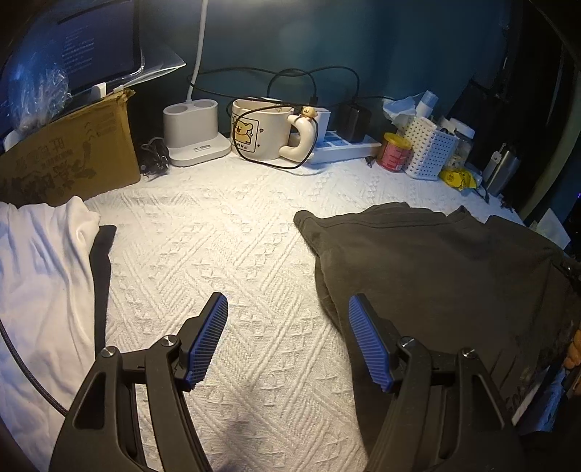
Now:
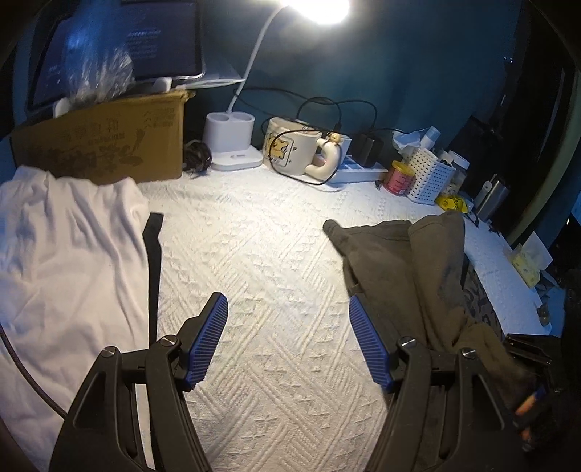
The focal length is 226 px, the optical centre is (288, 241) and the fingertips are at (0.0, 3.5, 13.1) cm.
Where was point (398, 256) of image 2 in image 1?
[390, 247]
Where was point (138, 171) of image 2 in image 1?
[94, 183]
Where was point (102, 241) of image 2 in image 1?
[57, 265]
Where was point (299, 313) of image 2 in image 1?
[252, 335]
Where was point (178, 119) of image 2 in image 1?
[121, 123]
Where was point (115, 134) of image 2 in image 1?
[63, 152]
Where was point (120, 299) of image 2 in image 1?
[70, 325]
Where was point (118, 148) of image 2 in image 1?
[70, 165]
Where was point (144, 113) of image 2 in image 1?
[84, 125]
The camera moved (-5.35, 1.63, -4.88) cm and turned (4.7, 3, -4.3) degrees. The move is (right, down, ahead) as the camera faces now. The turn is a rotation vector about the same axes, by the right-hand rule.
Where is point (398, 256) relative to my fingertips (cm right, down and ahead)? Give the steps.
Match in image 1: (390, 247)
Lens distortion: too large to triangulate
Depth by eye ~ 28.8 cm
Right of the camera ~ 15.3 cm
Down from the camera ~ 2.1 cm
From the fingertips = (right, down, depth) - fingertips = (15.3, 2.1, 28.8) - (0.0, 3.5, 13.1) = (15.3, -1.4, 15.7) cm
Would the fingertips close on that exact spot? no
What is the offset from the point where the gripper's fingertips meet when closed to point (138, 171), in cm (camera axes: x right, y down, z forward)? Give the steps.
Match in image 1: (94, 183)
Lens distortion: too large to triangulate
Depth by eye ~ 24.3 cm
Right of the camera ~ -20.3 cm
Down from the camera ~ -9.5 cm
From the fingertips = (right, down, depth) - fingertips = (-20.3, -9.5, 24.3) - (0.0, 3.5, 13.1) = (-20.3, -13.0, 11.2) cm
Would the fingertips close on that exact spot? no
